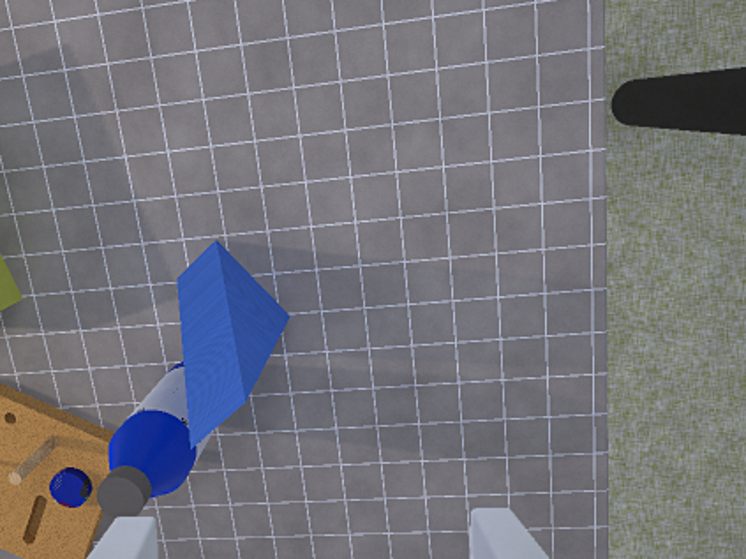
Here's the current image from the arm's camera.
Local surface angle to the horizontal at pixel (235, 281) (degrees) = 90
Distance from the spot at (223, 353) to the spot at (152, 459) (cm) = 8.2
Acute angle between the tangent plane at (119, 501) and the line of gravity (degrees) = 90
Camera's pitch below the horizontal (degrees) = 75
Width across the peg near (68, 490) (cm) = 3.4
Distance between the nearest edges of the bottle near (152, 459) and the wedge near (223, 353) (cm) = 3.1
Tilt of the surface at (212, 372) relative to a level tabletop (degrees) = 62
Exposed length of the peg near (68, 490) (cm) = 0.9
